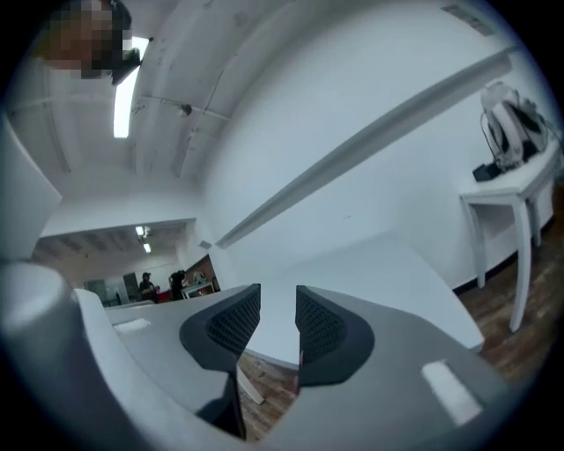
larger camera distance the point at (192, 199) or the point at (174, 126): point at (192, 199)
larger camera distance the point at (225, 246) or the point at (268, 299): point at (225, 246)
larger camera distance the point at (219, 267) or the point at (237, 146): point at (219, 267)
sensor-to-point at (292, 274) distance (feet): 4.7
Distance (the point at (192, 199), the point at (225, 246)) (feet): 3.8
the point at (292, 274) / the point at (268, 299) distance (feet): 2.3
